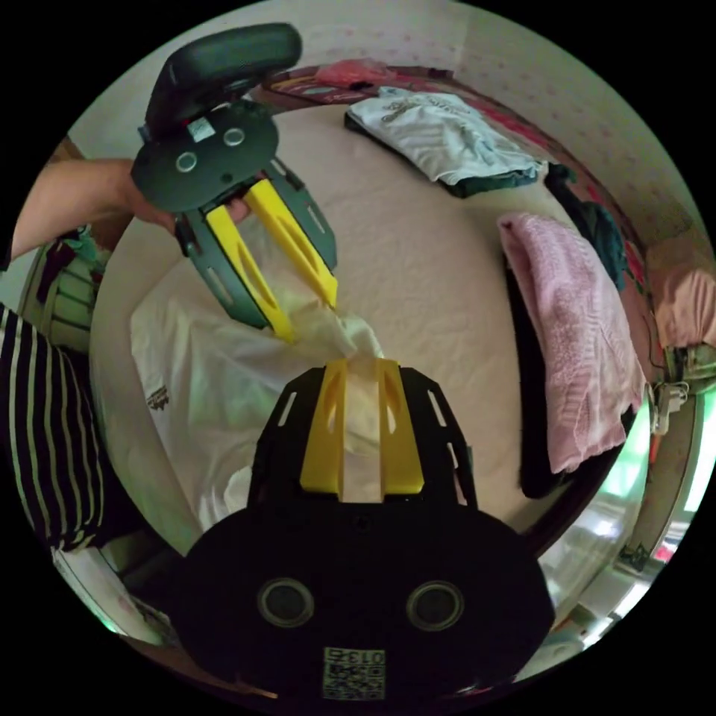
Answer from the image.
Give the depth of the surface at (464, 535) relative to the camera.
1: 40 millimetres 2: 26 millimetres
1: 40 millimetres
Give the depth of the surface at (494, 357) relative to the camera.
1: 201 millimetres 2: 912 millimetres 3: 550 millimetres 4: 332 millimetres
1: 201 millimetres
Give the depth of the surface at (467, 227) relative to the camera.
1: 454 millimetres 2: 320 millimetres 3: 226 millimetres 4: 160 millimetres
3: 226 millimetres
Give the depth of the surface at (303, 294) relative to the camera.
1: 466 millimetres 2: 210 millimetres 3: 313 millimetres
2: 210 millimetres
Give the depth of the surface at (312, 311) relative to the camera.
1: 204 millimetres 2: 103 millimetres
1: 204 millimetres
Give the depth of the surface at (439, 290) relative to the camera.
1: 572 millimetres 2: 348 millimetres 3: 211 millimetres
3: 211 millimetres
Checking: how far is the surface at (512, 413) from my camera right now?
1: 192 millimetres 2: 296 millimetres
1: 192 millimetres
